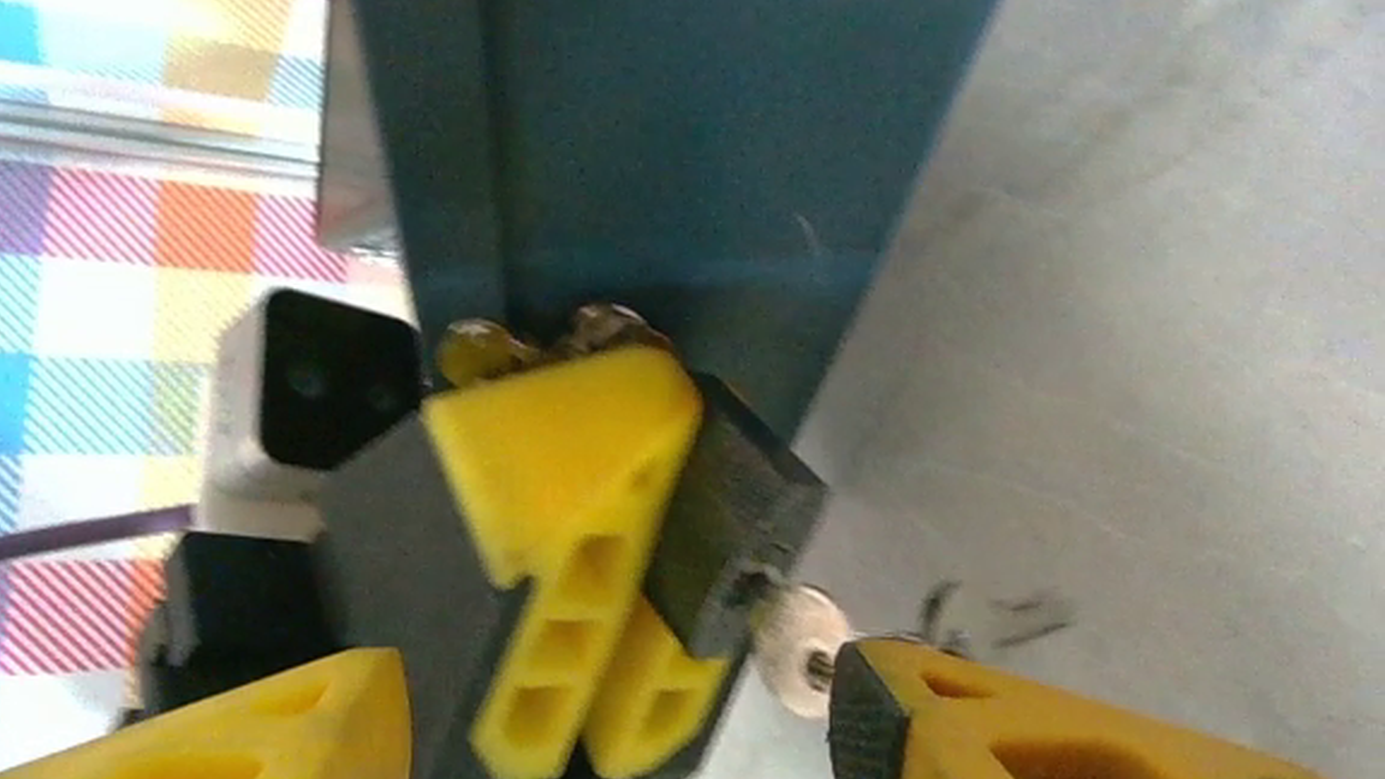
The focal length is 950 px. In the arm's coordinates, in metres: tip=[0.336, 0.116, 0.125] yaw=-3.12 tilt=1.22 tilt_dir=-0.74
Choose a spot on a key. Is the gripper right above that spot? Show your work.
Key: pixel (804, 619)
Going straight down, the gripper lands at: (1288, 648)
Offset right in the picture ≈ -0.013 m
Offset up in the picture ≈ 0.006 m
Picture right, in the arm's axes = (cos(yaw), sin(yaw)) = (cos(-3.12), sin(-3.12)) = (-1.000, -0.022)
Picture up, in the arm's axes = (-sin(yaw), cos(yaw)) = (0.022, -1.000)
Move = offset right × picture right + offset up × picture up = -0.013 × (-1.000, -0.022) + 0.006 × (0.022, -1.000) = (0.013, -0.006) m
Target = tip + move = (0.336, 0.116) + (0.013, -0.006) = (0.349, 0.110) m
Length of the move = √(0.013² + (-0.006)²) = 0.014 m
Lined up (within 0.02 m)? 0.014 < 0.02, so yes
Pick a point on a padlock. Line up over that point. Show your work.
Padlock: pixel (749, 484)
Going straight down, the gripper lands at: (1288, 648)
Offset right in the picture ≈ -0.017 m
Offset up in the picture ≈ 0.023 m
Picture right, in the arm's axes = (cos(yaw), sin(yaw)) = (cos(-3.12), sin(-3.12)) = (-1.000, -0.022)
Picture up, in the arm's axes = (-sin(yaw), cos(yaw)) = (0.022, -1.000)
Move = offset right × picture right + offset up × picture up = -0.017 × (-1.000, -0.022) + 0.023 × (0.022, -1.000) = (0.018, -0.023) m
Target = tip + move = (0.336, 0.116) + (0.018, -0.023) = (0.354, 0.093) m
Length of the move = √(0.018² + (-0.023)²) = 0.029 m
Lined up before the move (within 0.02 m)? 0.029 ≥ 0.02, so no
